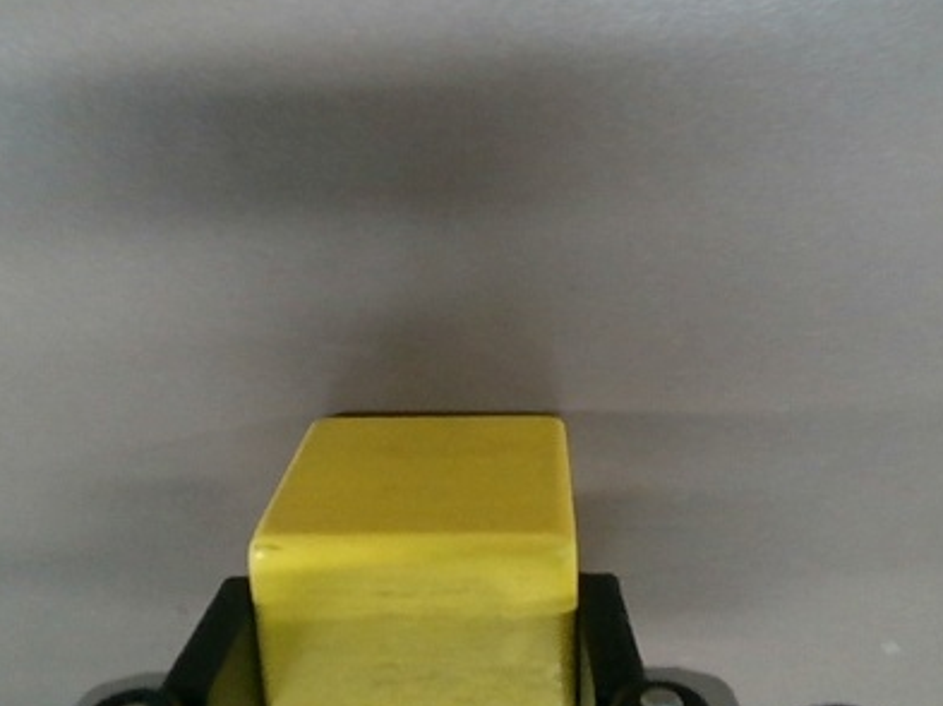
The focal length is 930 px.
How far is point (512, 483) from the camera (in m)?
0.157
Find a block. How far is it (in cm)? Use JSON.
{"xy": [413, 531], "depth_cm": 14.3}
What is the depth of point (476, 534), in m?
0.142
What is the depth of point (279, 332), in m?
0.185
